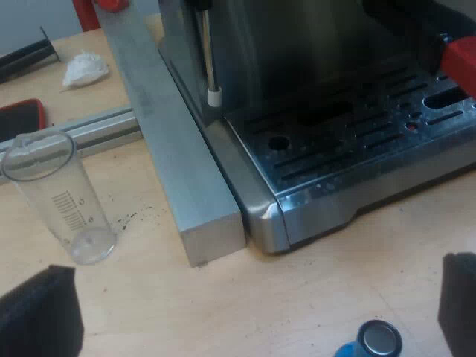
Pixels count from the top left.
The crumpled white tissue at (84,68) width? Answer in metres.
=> 0.054 metres
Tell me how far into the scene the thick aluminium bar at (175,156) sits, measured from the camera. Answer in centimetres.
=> 40.3 centimetres
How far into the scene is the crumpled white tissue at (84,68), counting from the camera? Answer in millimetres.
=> 560 millimetres
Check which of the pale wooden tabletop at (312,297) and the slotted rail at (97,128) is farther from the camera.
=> The slotted rail
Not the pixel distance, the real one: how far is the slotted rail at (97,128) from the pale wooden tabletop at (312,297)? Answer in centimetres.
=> 28.3 centimetres
